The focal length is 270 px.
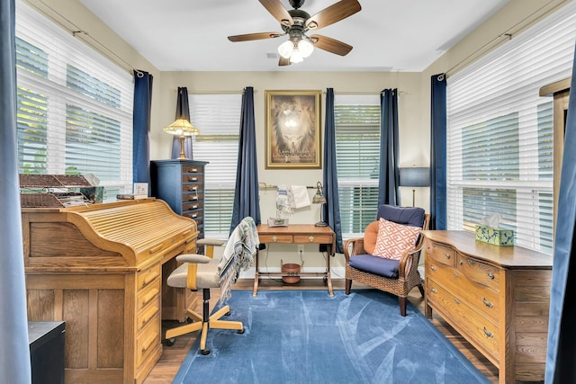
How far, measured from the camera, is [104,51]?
104 inches

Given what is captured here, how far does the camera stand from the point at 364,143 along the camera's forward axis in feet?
12.1

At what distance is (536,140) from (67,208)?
133 inches

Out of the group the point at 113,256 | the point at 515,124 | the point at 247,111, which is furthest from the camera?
the point at 247,111

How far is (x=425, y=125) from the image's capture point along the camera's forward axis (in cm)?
360

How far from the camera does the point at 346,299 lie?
2969mm

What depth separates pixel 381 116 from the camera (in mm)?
3600

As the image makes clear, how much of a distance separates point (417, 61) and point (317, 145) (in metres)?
1.61

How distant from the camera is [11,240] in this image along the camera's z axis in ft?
2.99

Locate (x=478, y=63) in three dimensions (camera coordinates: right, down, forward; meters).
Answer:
(1.90, -1.29, 2.69)

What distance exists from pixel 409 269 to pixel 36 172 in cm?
332

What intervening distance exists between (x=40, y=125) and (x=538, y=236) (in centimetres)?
389

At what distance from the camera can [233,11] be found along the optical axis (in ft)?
7.90

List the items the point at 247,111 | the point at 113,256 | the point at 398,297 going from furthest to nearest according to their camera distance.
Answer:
the point at 247,111 > the point at 398,297 > the point at 113,256

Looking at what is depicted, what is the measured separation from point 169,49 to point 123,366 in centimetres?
308

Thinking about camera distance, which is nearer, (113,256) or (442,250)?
(113,256)

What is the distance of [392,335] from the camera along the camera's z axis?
7.45ft

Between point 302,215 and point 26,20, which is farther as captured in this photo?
point 302,215

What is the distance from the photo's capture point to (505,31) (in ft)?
7.78

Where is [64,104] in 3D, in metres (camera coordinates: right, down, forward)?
(-1.85, -0.72, 2.22)

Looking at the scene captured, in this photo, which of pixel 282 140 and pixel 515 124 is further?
pixel 282 140

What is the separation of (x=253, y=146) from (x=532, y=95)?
109 inches

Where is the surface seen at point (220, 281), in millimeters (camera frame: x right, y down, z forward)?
(-519, 681, 2059)
